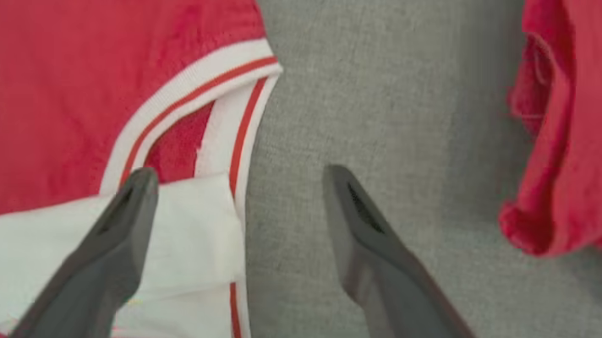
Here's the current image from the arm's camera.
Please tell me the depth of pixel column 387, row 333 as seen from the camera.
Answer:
3.0 inches
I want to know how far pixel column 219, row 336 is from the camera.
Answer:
6.4 inches
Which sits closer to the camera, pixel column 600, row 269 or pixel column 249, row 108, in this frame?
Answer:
pixel column 249, row 108
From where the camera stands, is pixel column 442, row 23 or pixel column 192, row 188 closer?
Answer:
pixel column 192, row 188
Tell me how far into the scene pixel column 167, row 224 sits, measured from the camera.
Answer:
6.2 inches
